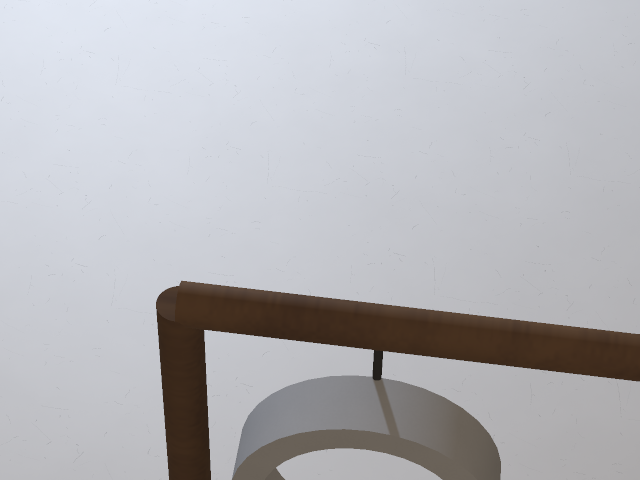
Is it more than 1000 mm from the camera to the point at <461, 472>? (Y/N)

N

depth of the point at <543, 192>

1341 mm

How far away does the point at <132, 423> sit from the point where this was shot?

1197 mm

